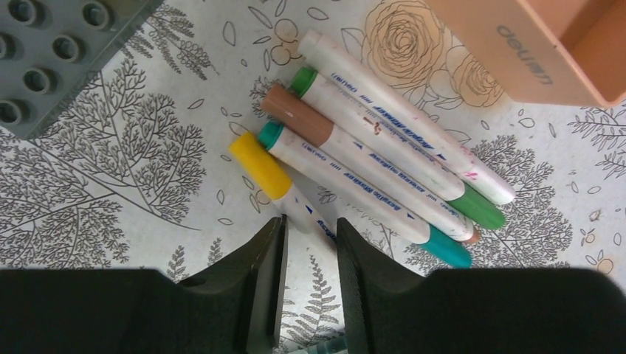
Gripper stays still; the grey studded block seen at 52,59 moves. Left or right in the image to align? -> Right
in this photo, which way does the grey studded block seen at 52,59 have to slide to end up at the yellow-capped marker seen at 269,177: right or left? -> Right
Determine if the grey studded block seen at 52,59 sits right or left of the teal-capped marker seen at 354,195 in the picture. -> Left
The direction from the grey studded block seen at 52,59 to the yellow-capped marker seen at 269,177 in the image: down or up? -> Down
Which way does the grey studded block seen at 52,59 have to go in the picture to reach the teal-capped marker seen at 354,195? Up or down? -> Down
